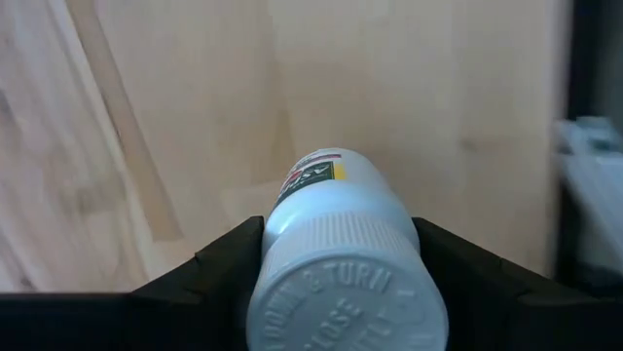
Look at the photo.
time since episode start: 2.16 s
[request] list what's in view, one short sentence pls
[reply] A white capped bottle, dark gripper fingers, a light wood surface and some blurry dark and pale items at the right edge.
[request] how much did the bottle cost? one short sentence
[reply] I can't tell the bottle's price from a photo.
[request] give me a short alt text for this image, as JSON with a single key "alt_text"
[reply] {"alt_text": "White bottle with a ridged cap between dark gripper fingers, above a light wood surface"}
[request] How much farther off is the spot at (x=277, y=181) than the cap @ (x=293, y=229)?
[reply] about 9.5 cm
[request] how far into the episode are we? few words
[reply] 2.16 s in
